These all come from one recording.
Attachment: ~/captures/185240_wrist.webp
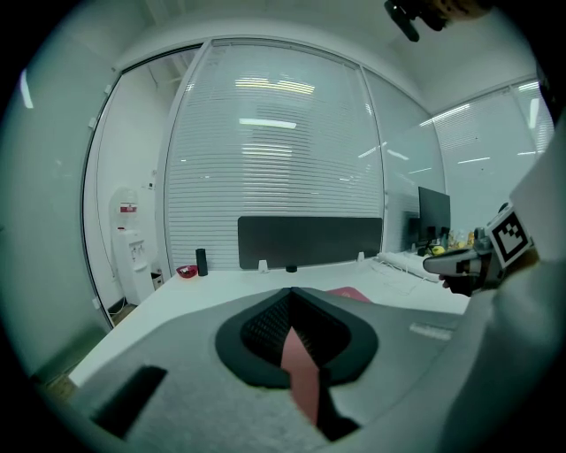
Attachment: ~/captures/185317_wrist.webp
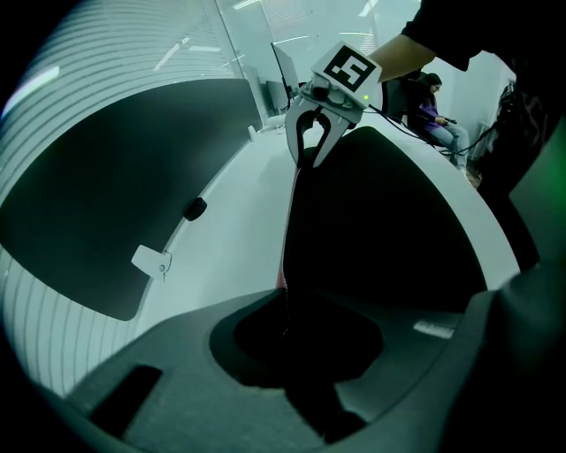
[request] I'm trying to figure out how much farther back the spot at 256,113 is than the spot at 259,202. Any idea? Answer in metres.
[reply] 0.278
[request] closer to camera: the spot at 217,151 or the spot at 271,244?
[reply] spot at 271,244
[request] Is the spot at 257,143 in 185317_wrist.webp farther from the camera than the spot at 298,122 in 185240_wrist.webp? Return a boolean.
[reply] false
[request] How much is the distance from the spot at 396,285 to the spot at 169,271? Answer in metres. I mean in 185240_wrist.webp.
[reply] 1.014
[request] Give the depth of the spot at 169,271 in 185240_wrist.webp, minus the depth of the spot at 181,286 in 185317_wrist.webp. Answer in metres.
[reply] 0.374
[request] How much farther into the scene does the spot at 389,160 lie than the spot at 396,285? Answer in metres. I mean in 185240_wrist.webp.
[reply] 0.327
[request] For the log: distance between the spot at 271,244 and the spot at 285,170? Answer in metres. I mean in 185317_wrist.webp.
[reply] 0.168
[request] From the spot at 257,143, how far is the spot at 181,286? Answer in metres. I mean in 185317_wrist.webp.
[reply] 0.483
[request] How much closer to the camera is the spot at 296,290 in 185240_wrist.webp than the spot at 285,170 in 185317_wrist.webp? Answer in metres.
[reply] 0.156
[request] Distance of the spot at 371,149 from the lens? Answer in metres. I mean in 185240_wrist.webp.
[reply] 0.693
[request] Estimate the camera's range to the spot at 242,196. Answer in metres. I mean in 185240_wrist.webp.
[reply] 0.575
